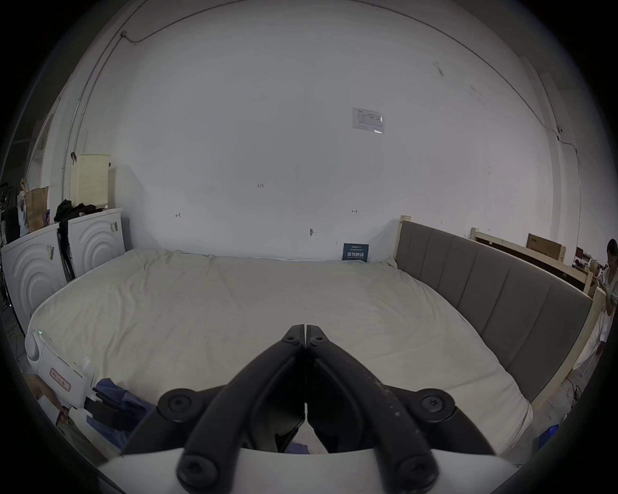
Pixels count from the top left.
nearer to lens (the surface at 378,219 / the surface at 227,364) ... The surface at 227,364.
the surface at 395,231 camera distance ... 119cm.
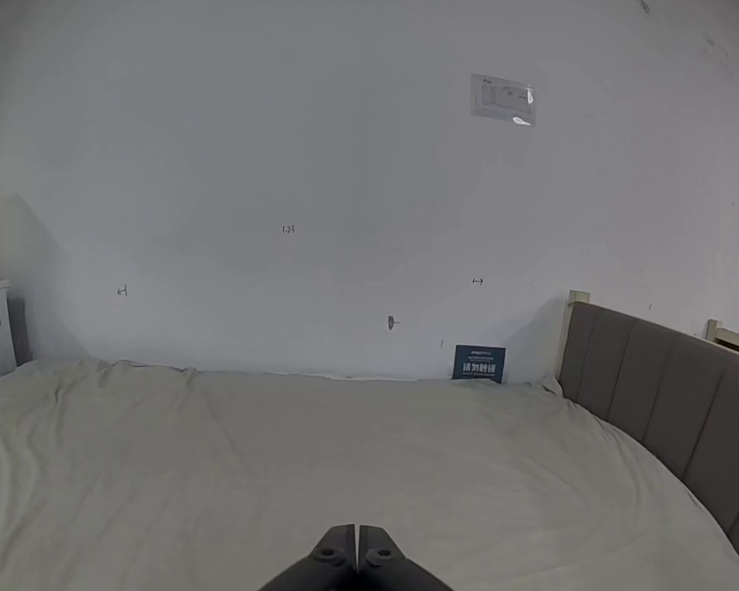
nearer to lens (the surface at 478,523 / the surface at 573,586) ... The surface at 573,586.
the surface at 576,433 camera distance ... 73cm.
